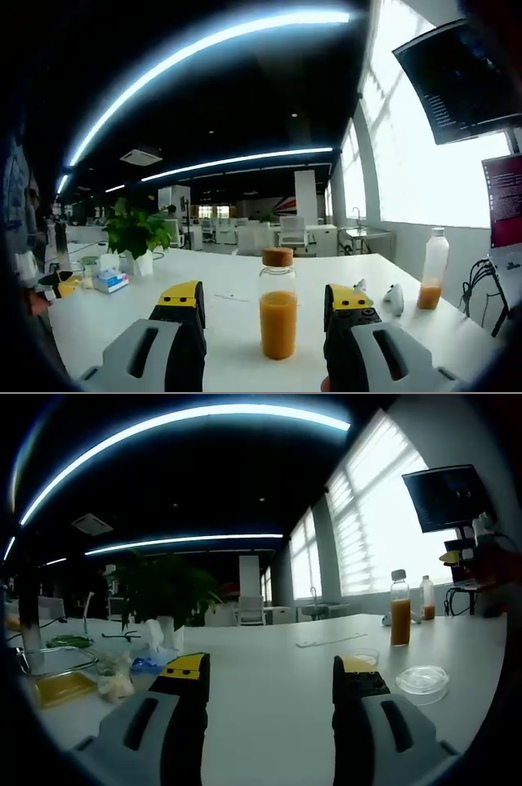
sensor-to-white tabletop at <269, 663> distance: 41 cm
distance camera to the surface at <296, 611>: 294 cm
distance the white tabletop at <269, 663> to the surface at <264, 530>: 402 cm
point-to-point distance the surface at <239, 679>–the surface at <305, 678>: 14 cm
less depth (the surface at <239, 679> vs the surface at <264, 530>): the surface at <239, 679>
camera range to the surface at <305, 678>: 30 cm
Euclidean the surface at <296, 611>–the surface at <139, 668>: 286 cm
